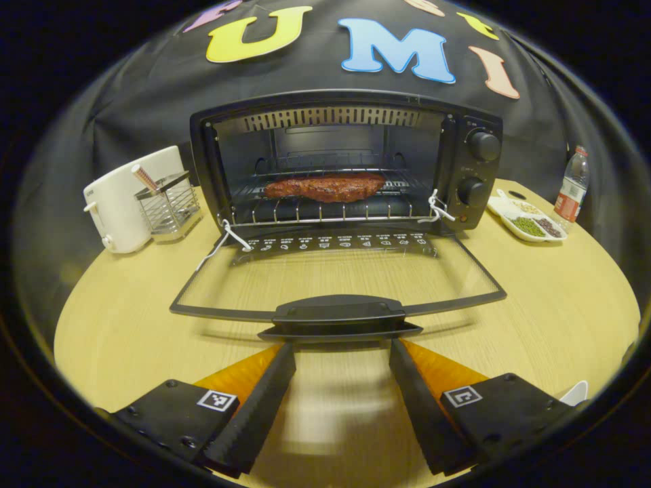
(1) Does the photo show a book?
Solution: No.
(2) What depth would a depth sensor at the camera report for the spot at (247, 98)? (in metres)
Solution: 0.159
